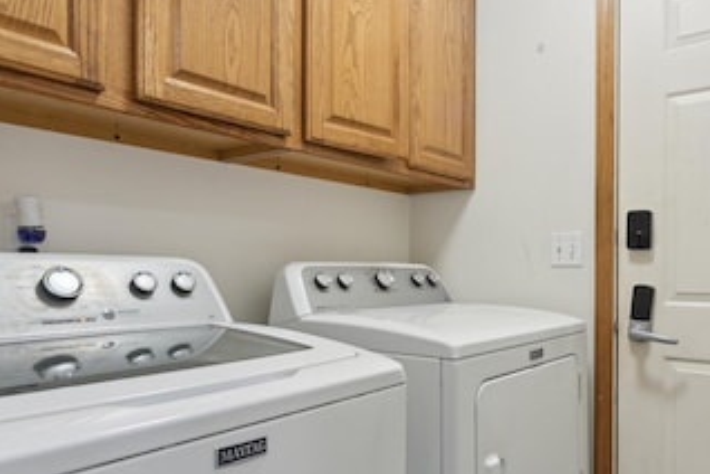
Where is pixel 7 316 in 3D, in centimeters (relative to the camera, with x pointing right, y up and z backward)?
(-66, -16, -114)

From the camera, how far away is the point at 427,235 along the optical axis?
2312mm

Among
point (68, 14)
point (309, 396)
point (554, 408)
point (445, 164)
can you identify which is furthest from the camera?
point (445, 164)

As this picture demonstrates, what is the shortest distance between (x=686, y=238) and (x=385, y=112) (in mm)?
1038

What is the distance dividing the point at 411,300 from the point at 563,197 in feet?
2.19

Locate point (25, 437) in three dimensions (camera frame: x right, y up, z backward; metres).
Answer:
(-0.34, -0.22, -0.62)

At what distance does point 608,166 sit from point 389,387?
4.01ft

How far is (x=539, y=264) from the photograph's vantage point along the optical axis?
193cm

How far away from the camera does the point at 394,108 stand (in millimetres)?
1780

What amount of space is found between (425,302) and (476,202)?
46 cm

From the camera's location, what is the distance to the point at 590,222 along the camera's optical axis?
1798 mm

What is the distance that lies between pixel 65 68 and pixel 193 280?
541 mm

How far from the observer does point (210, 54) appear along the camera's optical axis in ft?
4.40

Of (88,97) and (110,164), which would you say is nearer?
(88,97)

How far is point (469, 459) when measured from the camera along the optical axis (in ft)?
3.86

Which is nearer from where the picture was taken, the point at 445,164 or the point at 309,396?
the point at 309,396

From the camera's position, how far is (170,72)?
1.28 meters

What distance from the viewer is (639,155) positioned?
1.69m

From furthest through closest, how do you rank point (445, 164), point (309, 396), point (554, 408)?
1. point (445, 164)
2. point (554, 408)
3. point (309, 396)

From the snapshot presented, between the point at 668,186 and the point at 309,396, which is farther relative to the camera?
the point at 668,186

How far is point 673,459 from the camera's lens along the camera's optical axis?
5.15 ft

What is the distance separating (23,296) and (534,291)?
1.53m

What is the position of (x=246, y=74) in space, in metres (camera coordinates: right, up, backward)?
(-0.26, 0.40, -1.41)
